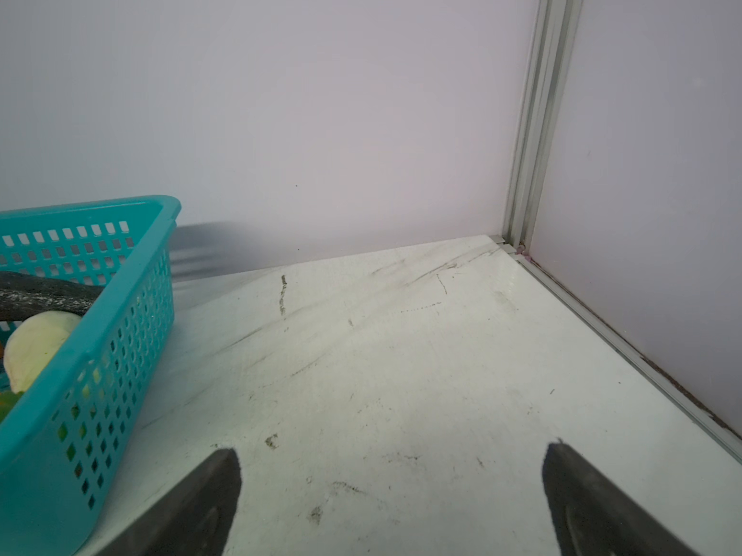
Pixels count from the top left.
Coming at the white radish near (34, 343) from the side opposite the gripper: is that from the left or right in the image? Left
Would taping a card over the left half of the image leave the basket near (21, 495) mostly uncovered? No
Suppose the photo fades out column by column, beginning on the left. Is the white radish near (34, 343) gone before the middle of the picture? Yes
